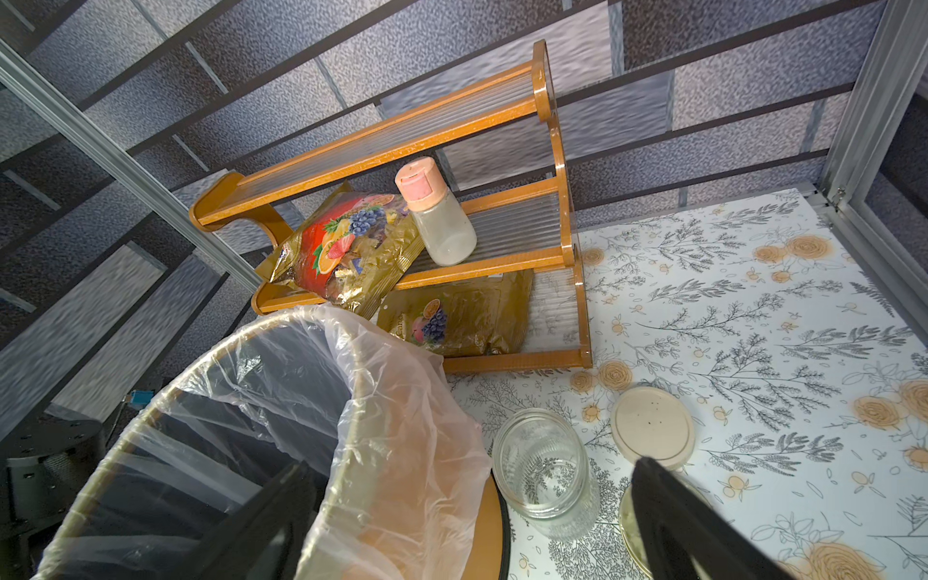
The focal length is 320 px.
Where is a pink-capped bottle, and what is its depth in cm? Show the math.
Location: (446, 230)
Edge pixels: (415, 222), (456, 201)
Size in the image = sqrt((456 - 415)^2 + (222 - 201)^2) = 46 px
Physical size ≈ 5.3 cm
Depth = focal length * physical size / size in the image = 320 * 5.3 / 46 = 36.9 cm
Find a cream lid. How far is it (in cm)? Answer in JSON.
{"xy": [652, 421], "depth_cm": 34.7}
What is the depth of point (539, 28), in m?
0.437
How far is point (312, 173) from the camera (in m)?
0.398
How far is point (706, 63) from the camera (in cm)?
43.3
